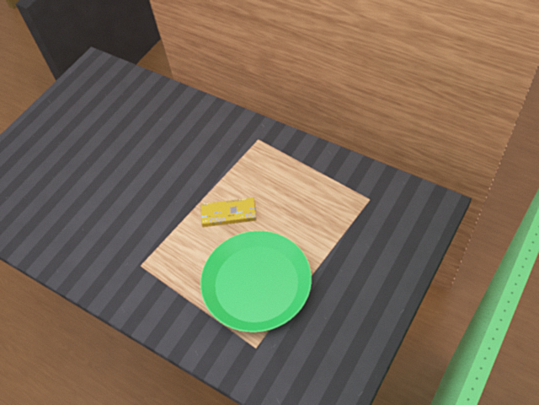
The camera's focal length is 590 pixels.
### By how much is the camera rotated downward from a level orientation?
56°

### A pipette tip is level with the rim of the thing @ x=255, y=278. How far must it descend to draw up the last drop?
1.8 cm

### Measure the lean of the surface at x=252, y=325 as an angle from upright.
55°

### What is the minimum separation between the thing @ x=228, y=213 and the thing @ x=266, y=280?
3.6 cm

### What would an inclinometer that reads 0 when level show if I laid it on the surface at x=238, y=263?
0°

